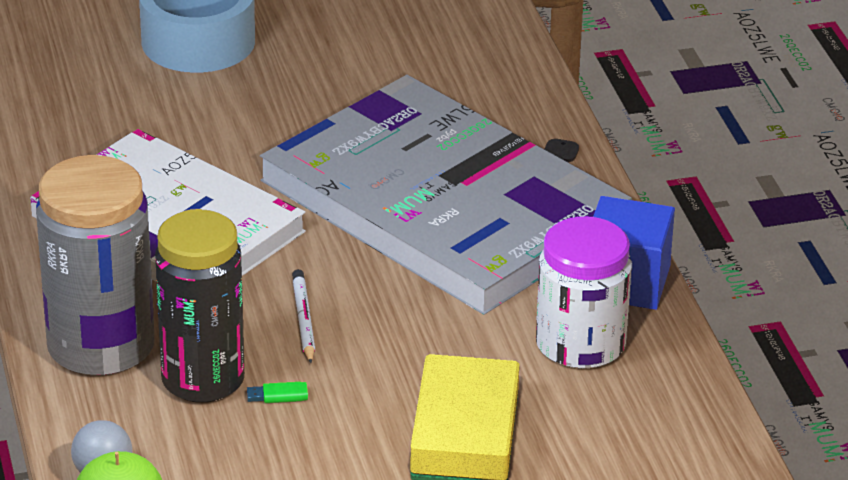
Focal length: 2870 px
The spot at pixel (527, 234) is how far from the camera?
A: 7.3 ft
B: 15.1 ft
C: 64.7 ft
D: 31.2 ft
Answer: A
Give me the range from the camera to the key at (562, 149).
A: 4.2 ft
B: 7.7 ft
C: 14.2 ft
D: 26.2 ft
Answer: B
Estimate depth: the jar at (95, 265).
A: 13.4 ft
B: 26.7 ft
C: 6.7 ft
D: 3.4 ft
Answer: C
Can you tell how far the sponge at (464, 419) is from the camera?
A: 14.3 ft
B: 65.7 ft
C: 6.7 ft
D: 30.6 ft
Answer: C
How far back from the lens is the book at (435, 189)?
A: 3.8 ft
B: 14.5 ft
C: 7.4 ft
D: 1.9 ft
Answer: C
So how far is the spot at pixel (527, 234) from the sponge at (464, 419)?
A: 1.5 ft
B: 0.8 ft
Answer: B
